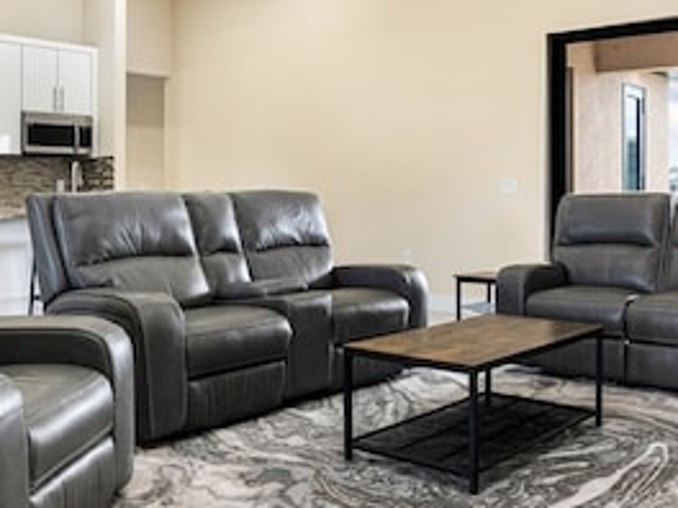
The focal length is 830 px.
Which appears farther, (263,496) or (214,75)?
(214,75)

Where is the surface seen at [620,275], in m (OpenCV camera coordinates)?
(1.62, 0.12, 4.67)

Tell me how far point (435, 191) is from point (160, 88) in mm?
3891

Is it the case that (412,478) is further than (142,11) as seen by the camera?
No

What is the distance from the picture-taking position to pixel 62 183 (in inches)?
323

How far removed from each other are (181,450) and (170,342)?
1.39ft

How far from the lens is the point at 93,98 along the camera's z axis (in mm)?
8132

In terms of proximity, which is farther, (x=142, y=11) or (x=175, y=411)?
(x=142, y=11)

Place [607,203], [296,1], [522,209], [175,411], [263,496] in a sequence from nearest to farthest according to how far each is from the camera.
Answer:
[263,496] → [175,411] → [607,203] → [522,209] → [296,1]

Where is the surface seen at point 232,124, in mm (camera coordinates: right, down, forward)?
(-1090, -1349, 8620)

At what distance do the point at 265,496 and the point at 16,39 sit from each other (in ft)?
19.8

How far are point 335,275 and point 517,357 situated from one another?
1.88 metres

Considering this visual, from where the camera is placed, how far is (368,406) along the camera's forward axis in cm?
393

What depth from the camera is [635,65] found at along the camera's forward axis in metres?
5.96

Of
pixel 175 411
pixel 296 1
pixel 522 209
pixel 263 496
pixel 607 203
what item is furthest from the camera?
pixel 296 1

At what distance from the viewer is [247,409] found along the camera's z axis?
365cm

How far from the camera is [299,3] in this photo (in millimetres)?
7920

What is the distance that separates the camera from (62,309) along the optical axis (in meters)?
3.44

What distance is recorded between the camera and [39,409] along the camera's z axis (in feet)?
7.15

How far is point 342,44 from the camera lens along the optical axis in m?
7.59

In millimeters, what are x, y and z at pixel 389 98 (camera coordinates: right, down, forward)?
(451, -1376, 7257)

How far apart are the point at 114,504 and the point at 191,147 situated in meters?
6.70

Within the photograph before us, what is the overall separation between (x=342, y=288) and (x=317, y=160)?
3.41 m
